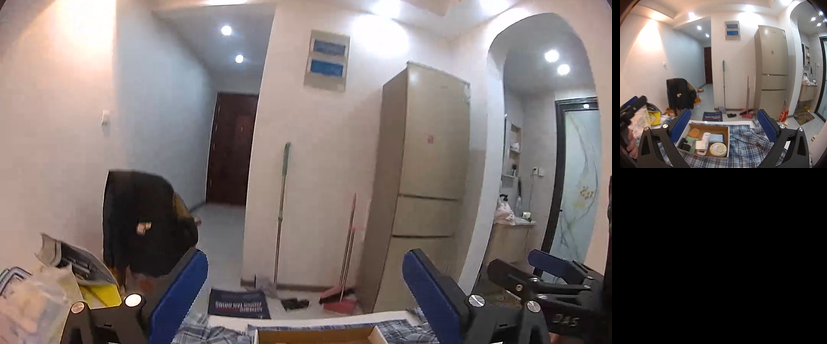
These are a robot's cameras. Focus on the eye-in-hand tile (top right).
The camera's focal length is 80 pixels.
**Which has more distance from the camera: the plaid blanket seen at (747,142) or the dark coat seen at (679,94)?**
The dark coat, I'd say.

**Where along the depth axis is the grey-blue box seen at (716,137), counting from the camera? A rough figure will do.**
That's 0.3 m.

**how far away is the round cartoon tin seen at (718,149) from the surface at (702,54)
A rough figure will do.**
They're about 4.4 m apart.

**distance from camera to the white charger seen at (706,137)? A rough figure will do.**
Depth: 0.3 m.

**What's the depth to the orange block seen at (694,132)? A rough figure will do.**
It's about 0.4 m away.

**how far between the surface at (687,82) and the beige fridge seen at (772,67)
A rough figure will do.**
It comes to 1.6 m.

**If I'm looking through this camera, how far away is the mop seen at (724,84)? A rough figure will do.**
About 1.7 m.

